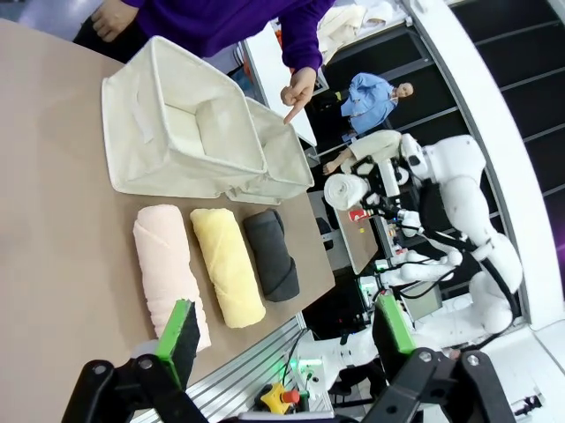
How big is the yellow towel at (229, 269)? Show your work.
Physical size ≈ 21.1 cm
Edge pixels: (210, 210), (248, 324)
Size in pixels = √((248 - 210)² + (324 - 210)²) = 120 px
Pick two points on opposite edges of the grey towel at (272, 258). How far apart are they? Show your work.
Physical size ≈ 20.2 cm
Edge pixels: (260, 213), (285, 300)
Size in pixels = √((285 - 260)² + (300 - 213)²) = 91 px
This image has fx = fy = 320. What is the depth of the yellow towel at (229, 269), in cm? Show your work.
Distance = focal length × physical size / size in pixels = 320 × 21.1 / 120 = 56.3 cm
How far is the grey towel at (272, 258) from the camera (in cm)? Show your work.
Distance = focal length × physical size / size in pixels = 320 × 20.2 / 91 = 71.0 cm
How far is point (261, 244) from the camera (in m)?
0.708
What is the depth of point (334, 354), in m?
0.975
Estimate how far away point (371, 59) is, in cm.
423.5
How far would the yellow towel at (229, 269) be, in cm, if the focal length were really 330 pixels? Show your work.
Distance = focal length × physical size / size in pixels = 330 × 21.1 / 120 = 58.0 cm
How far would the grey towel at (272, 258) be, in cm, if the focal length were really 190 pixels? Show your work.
Distance = focal length × physical size / size in pixels = 190 × 20.2 / 91 = 42.2 cm
